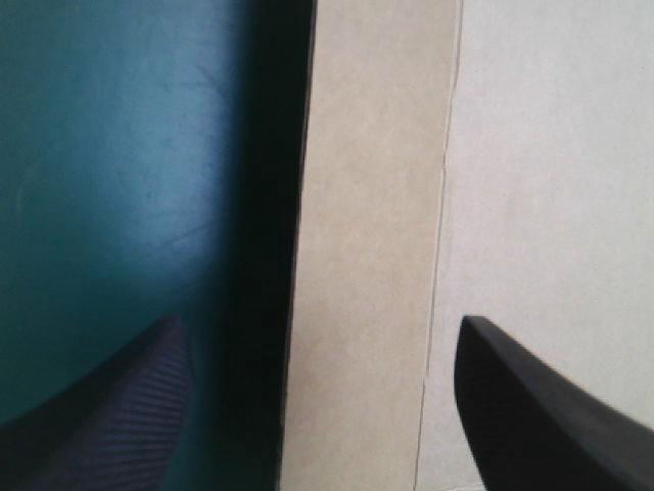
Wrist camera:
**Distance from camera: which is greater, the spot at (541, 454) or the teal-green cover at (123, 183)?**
The teal-green cover at (123, 183)

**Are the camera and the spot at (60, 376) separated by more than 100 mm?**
Yes

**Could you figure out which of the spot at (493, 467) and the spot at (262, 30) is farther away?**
The spot at (262, 30)

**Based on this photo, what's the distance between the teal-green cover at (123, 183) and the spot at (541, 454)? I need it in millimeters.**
155 mm

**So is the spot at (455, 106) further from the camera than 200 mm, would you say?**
Yes

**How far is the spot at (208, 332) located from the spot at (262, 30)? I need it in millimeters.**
120 mm

